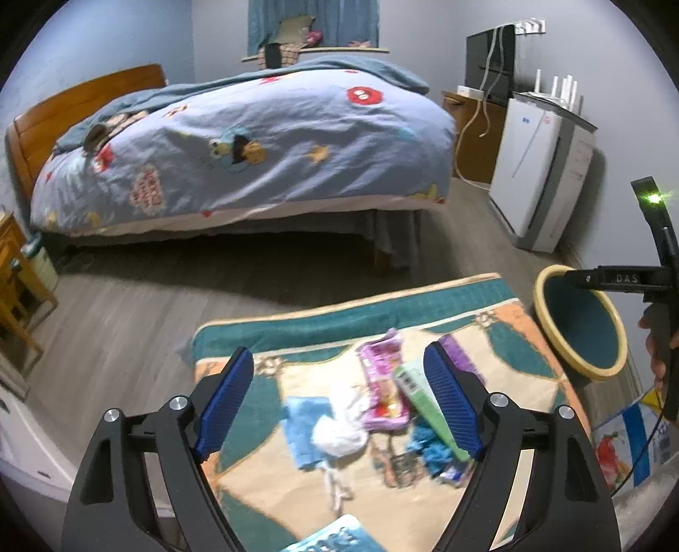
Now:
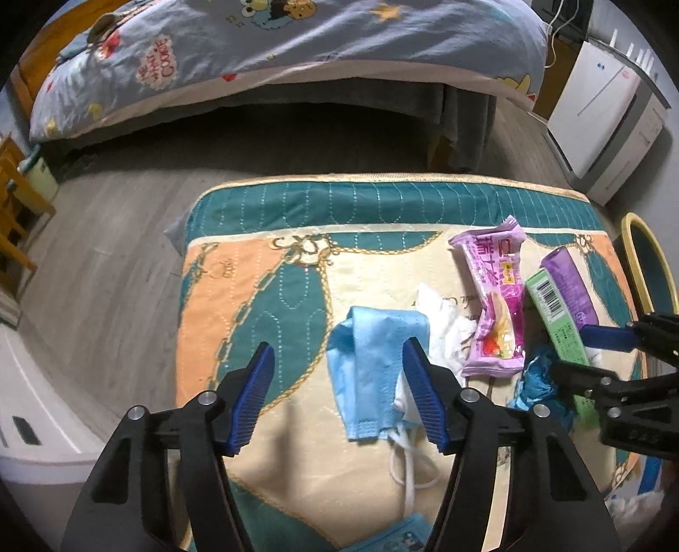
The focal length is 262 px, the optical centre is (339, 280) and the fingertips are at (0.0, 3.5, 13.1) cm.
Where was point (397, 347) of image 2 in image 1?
[315, 415]
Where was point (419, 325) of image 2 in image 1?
[322, 403]
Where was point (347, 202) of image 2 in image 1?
[289, 334]
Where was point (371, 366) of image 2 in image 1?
[299, 425]
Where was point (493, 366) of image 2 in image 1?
[384, 423]
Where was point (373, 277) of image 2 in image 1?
[309, 378]
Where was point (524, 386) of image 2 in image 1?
[414, 434]
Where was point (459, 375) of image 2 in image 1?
[361, 430]
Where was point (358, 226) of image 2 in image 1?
[298, 348]
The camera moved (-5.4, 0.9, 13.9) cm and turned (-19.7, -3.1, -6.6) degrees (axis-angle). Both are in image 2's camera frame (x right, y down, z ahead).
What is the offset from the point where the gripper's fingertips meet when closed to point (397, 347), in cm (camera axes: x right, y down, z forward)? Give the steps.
Same point in image 1: (315, 415)
Lens distortion: too large to triangulate
Estimated depth: about 13.3 cm
Right of the camera: about 3.1 cm
Down from the camera: about 3.5 cm
From the fingertips = (right, down, depth) - fingertips = (3.1, 3.5, 13.3) - (0.0, 3.5, 13.1) = (3.1, 0.0, 0.2) cm
Is that point where the fingertips would close? maybe
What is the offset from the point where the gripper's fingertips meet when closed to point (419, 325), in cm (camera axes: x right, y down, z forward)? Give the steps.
Same point in image 1: (322, 403)
Lens distortion: small
With the camera's turn undone = (322, 403) rotated by (19.7, 3.1, 6.6) degrees = (329, 303)
Parallax in x = 329 - 419 = -90 px
Pixels from centre = 329 - 339 = -10 px
Depth = (focal length * move right - pixels from centre * move ahead) / parallax = (262 * (-5.4) - (-10) * 13.9) / (-90) = (-1414.8 - (-139)) / (-90) = -1275.8 / (-90) = 14.2 cm
Right of the camera: about 4.5 cm
Down from the camera: about 2.5 cm
From the fingertips = (right, down, depth) - fingertips = (4.5, 2.5, 14.2) - (0.0, 3.5, 13.1) = (4.5, -1.0, 1.1) cm
Is that point where the fingertips would close? maybe
